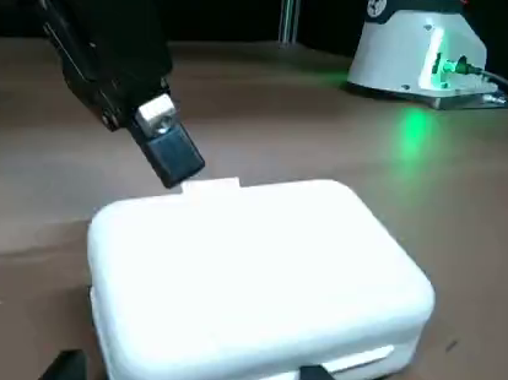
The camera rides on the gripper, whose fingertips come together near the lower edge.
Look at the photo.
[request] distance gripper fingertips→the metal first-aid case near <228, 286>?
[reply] The gap is 33 mm.
